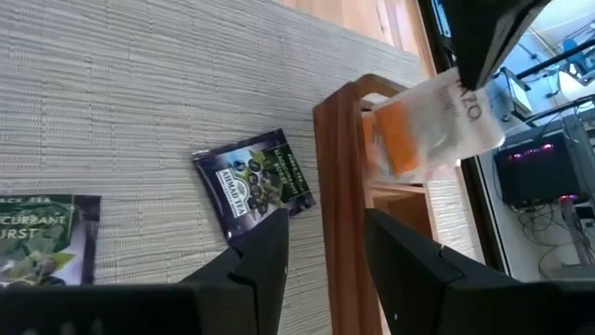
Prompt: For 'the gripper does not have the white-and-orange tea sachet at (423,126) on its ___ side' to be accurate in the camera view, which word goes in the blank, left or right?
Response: left

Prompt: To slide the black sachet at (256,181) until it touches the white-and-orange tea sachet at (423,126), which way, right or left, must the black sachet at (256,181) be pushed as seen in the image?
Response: right

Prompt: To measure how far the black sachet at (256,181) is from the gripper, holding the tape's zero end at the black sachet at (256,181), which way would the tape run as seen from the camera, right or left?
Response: right

